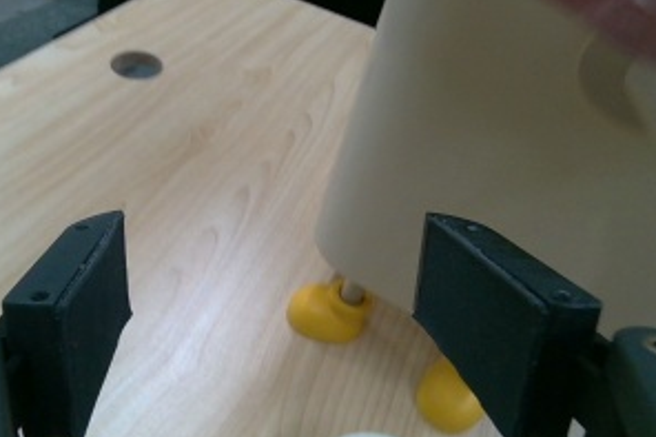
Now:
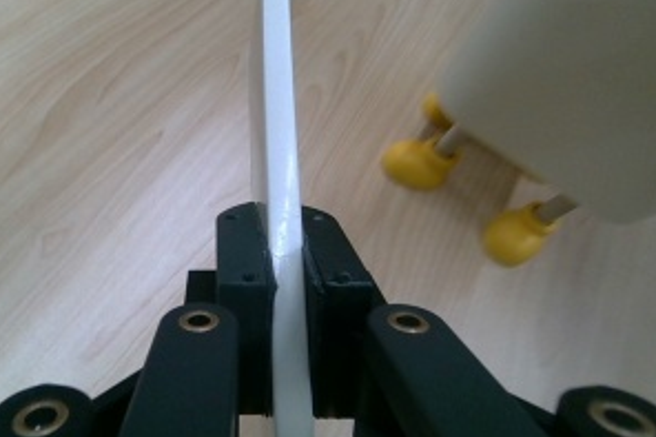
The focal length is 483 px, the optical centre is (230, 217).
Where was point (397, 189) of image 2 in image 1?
[307, 344]
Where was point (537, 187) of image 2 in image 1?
hidden
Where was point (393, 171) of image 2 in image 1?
[299, 323]
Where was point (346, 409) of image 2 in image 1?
on the gripper
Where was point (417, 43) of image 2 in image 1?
[332, 167]
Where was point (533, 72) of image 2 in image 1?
[400, 217]
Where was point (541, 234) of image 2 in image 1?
hidden
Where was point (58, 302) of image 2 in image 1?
out of view
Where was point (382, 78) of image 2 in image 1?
[291, 211]
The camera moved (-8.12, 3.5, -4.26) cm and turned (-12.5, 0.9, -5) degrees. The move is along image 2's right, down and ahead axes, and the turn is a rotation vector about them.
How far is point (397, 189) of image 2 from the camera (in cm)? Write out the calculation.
Match in image 1: (307, 344)
Lens distortion: small
Without the rotation = (307, 344) rotated by (12.5, -0.9, 5) degrees = (290, 241)
Shift in x = 290 - 397 = -107 px
Pixels from centre = 290 - 230 = 60 px
Depth = (focal length × move right - pixels from centre × move ahead) / shift = (483 × (-8.12) - 60 × (-4.26)) / (-107) = (-3921.96 - (-255.6)) / (-107) = -3666.36 / (-107) = 34.3 cm
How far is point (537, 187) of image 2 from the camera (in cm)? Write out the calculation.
Match in image 1: hidden, so can't triangulate
Depth by eye ≈ 37.1 cm
